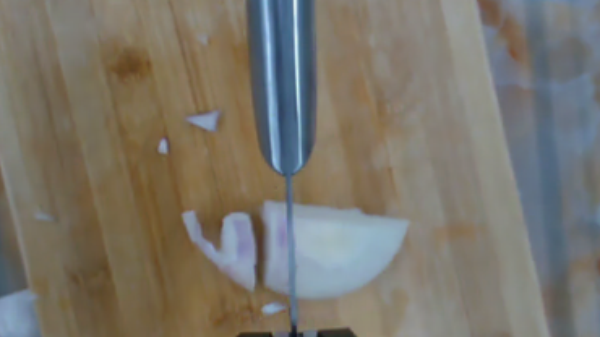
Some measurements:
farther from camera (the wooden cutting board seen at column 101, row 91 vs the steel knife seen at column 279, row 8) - the wooden cutting board
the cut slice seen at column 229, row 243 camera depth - 332 millimeters
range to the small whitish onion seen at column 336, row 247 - 336 millimeters
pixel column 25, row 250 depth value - 350 millimeters
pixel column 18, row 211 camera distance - 349 millimeters
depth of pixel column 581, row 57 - 371 millimeters
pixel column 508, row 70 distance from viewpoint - 369 millimeters
